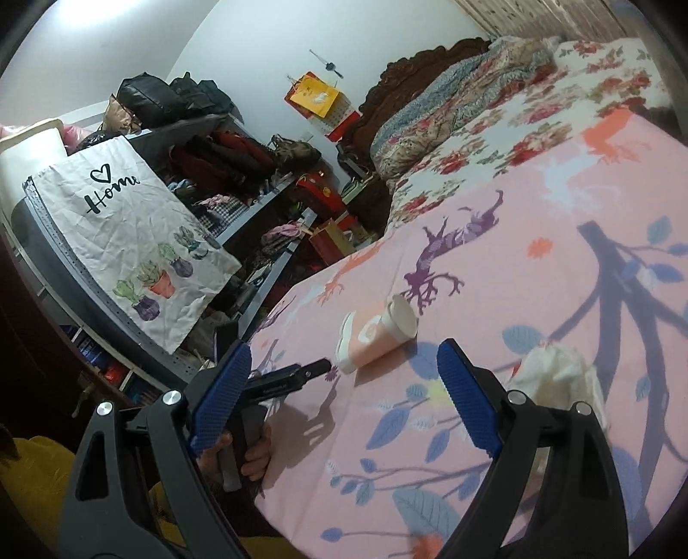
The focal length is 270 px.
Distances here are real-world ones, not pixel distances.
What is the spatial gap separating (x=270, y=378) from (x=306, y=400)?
0.305 feet

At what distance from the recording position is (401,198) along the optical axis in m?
1.010

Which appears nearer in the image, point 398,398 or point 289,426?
point 398,398

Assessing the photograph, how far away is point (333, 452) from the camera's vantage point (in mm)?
232

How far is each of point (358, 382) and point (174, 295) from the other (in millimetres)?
930

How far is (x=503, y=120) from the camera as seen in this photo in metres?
0.773

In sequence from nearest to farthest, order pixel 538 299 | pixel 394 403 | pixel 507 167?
pixel 538 299
pixel 394 403
pixel 507 167

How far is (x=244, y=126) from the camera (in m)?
2.228

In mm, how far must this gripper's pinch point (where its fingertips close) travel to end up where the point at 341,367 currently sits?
175

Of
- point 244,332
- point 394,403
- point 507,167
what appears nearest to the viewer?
point 394,403

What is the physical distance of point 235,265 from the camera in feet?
4.039

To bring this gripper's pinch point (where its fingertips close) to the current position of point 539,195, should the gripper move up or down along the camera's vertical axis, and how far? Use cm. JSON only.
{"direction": "up", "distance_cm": 14.8}

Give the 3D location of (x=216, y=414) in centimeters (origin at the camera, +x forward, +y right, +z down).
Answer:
(7.5, -4.4, 4.7)

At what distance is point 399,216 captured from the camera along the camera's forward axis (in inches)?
33.00

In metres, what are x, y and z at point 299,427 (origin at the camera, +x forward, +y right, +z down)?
(0.302, -0.056, 0.195)

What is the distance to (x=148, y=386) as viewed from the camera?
80.6 cm

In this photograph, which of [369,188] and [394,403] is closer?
[394,403]

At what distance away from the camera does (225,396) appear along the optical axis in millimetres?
84

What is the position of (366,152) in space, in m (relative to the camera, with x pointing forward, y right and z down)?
(2.163, 0.203, -1.096)

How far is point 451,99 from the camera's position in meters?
1.344

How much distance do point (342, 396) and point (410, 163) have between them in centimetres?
128.3

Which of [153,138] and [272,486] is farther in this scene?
[153,138]

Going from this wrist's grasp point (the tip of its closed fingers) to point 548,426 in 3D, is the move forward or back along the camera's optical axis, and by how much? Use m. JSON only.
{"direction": "back", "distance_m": 0.076}

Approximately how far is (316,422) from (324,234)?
1.597 metres

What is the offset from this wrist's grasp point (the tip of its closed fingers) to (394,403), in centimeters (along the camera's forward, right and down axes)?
(10.1, 4.8, 8.5)

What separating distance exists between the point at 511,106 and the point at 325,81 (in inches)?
67.31

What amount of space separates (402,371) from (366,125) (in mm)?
2280
